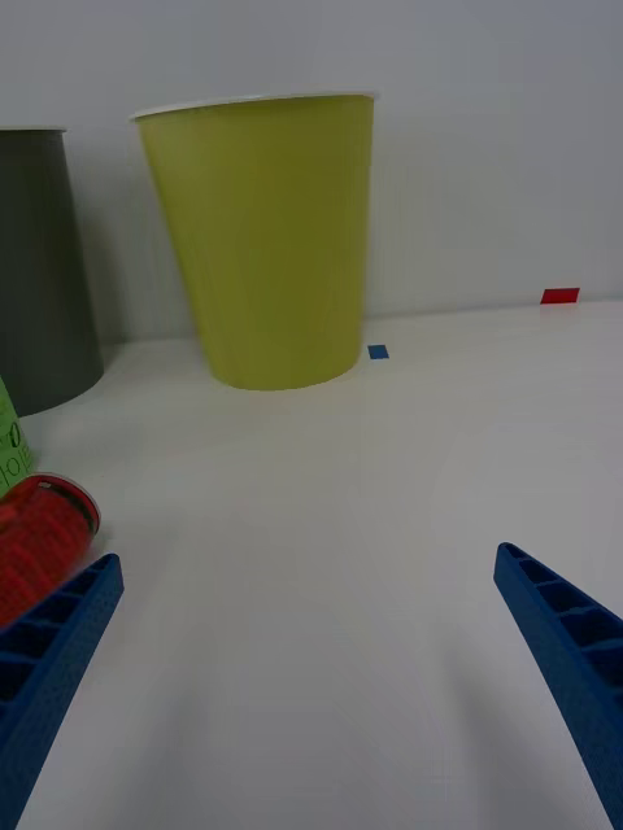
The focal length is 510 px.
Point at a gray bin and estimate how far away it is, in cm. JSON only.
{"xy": [48, 341], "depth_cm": 45.3}
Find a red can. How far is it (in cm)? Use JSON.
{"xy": [42, 532], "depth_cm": 24.9}
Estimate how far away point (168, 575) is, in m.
0.277
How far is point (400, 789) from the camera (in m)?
0.178
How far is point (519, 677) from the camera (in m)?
0.210
